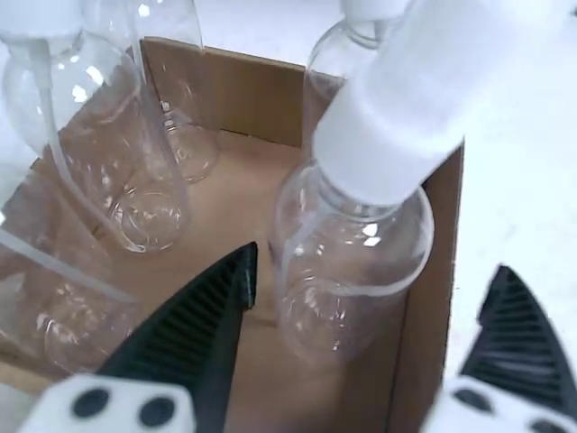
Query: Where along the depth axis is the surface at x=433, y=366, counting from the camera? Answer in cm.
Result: 12.4 cm.
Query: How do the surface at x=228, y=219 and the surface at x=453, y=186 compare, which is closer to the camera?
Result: The surface at x=453, y=186.
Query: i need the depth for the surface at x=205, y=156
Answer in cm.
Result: 21.2 cm.
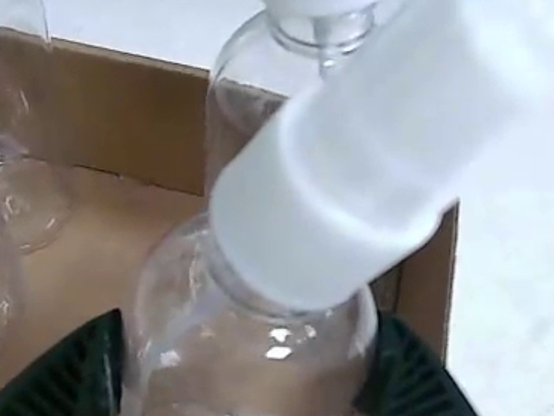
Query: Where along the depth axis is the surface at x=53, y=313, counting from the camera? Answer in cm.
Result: 19.4 cm.
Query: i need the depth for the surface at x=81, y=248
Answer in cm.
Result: 20.9 cm.
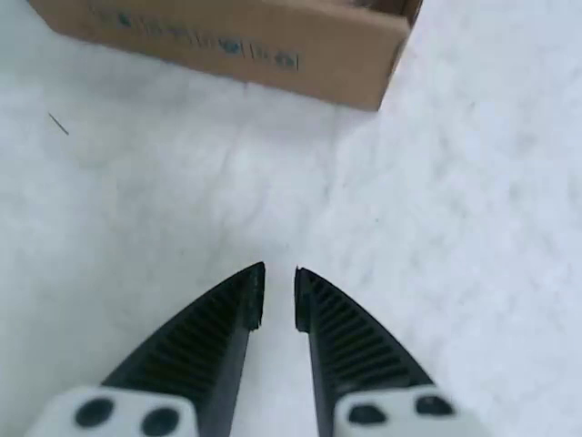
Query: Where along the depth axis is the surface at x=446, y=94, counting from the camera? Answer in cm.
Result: 17.4 cm.
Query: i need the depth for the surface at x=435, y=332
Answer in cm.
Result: 14.9 cm.
